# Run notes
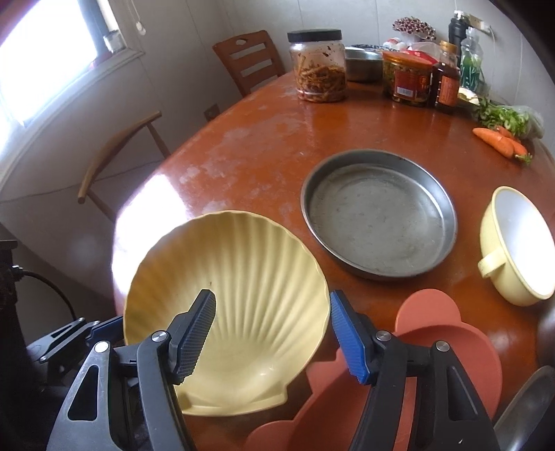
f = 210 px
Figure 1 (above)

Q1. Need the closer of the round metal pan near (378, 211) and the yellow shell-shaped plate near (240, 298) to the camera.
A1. yellow shell-shaped plate

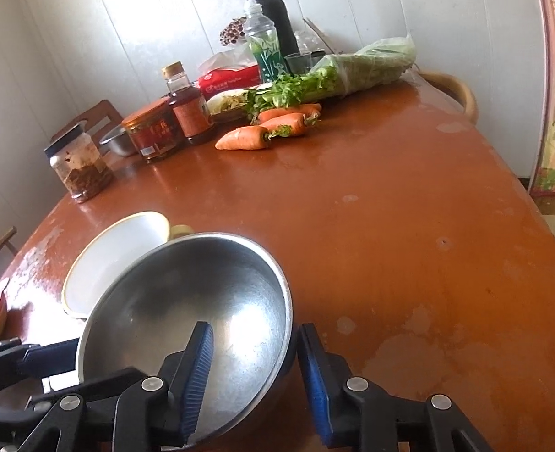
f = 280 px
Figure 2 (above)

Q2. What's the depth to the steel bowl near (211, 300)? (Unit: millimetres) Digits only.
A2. 157

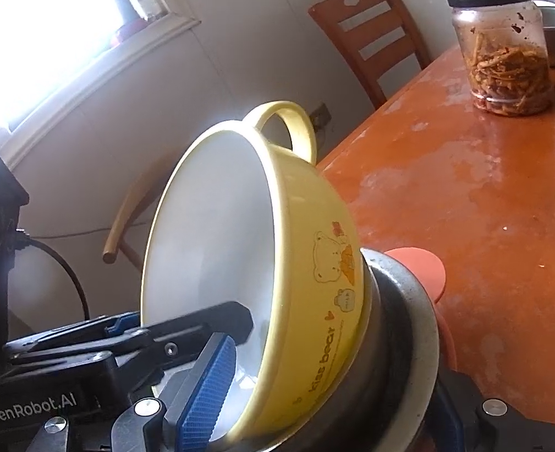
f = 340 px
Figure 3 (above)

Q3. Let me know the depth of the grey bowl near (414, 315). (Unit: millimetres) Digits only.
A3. 104

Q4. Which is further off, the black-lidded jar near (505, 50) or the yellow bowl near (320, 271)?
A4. black-lidded jar

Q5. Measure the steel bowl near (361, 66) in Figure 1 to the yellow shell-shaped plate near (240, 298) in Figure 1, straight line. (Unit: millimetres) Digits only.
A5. 487

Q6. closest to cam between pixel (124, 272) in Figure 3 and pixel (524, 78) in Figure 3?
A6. pixel (524, 78) in Figure 3

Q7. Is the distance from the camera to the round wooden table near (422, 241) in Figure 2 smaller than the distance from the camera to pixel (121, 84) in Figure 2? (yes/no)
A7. Yes.

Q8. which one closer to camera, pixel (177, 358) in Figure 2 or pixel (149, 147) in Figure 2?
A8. pixel (177, 358) in Figure 2

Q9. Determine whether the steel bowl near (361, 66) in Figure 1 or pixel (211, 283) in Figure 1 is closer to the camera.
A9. pixel (211, 283) in Figure 1

